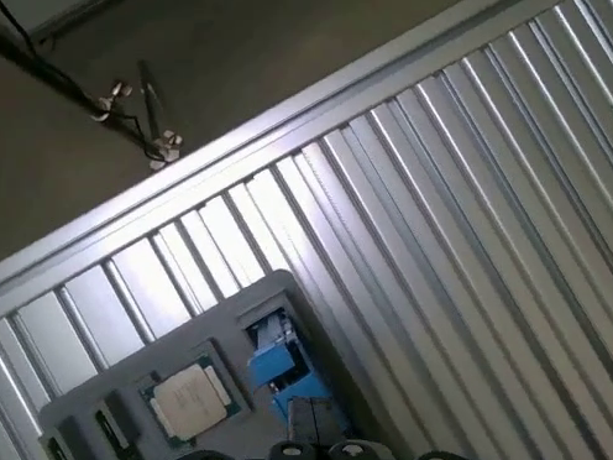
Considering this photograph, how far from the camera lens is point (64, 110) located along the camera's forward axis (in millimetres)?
1157

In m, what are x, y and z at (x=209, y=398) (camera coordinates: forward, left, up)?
(0.321, 0.065, -0.112)

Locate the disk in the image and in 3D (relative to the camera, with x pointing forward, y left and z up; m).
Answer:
[277, 356], at (0.188, 0.011, -0.049)

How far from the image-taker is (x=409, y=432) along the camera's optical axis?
35.2cm

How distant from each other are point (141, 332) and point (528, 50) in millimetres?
352

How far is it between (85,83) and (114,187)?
27.1 cm

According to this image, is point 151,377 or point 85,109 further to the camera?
point 85,109

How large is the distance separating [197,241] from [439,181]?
0.182 m

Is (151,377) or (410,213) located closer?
(151,377)

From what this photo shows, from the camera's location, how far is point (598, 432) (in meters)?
0.360

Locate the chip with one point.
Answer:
(187, 401)

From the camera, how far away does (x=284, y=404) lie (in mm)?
186

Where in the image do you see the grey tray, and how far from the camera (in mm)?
(249, 298), 339 mm

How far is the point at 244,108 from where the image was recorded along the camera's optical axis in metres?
1.178

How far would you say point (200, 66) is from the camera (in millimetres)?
1178

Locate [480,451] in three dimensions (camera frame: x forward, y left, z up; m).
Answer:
(0.354, -0.123, -0.158)

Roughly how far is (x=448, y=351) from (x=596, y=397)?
111 mm

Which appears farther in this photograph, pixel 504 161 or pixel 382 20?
pixel 382 20

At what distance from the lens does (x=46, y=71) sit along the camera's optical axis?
36.8 cm

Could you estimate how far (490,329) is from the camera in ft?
1.175
